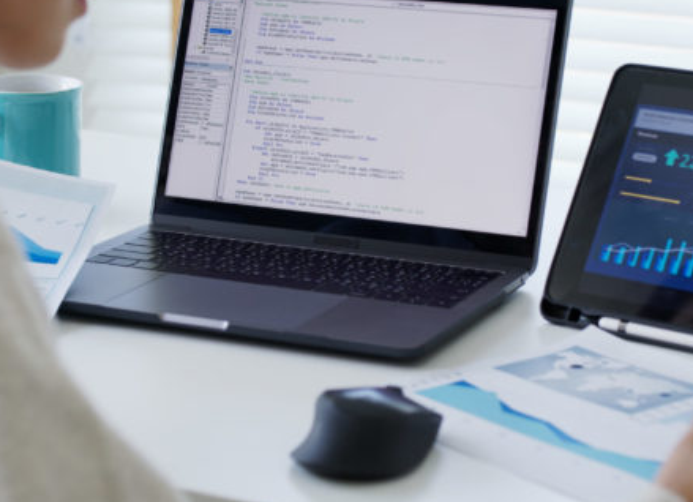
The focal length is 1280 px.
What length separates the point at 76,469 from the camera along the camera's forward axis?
544 mm

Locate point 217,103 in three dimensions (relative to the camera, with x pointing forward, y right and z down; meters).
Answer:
(1.30, -0.13, -0.15)

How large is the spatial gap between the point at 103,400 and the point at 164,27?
6.42 feet

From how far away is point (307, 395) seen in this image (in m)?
0.94

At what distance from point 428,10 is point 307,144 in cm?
18

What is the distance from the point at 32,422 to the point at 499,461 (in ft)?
1.25

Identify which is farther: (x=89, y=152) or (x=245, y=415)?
(x=89, y=152)

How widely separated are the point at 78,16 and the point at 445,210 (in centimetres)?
50

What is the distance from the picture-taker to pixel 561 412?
2.92 feet

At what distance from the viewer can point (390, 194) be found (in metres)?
1.22

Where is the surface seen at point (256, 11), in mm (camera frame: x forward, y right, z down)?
(1297, -92, -244)

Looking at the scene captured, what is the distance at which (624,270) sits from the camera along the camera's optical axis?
1.07 m

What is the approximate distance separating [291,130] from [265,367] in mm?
347

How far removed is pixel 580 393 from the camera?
0.92 metres

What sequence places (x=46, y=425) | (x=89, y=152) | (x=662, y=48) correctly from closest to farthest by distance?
1. (x=46, y=425)
2. (x=89, y=152)
3. (x=662, y=48)

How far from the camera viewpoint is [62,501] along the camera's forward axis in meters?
0.54

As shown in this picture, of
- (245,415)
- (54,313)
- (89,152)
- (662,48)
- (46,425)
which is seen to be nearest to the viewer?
(46,425)

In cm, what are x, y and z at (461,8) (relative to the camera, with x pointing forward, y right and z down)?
(123, 11, -23)

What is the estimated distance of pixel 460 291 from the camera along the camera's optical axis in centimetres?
112

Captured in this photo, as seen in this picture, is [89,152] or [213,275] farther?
[89,152]

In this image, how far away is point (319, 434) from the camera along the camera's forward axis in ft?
2.69

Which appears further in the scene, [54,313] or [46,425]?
[54,313]

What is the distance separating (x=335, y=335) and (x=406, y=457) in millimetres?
214
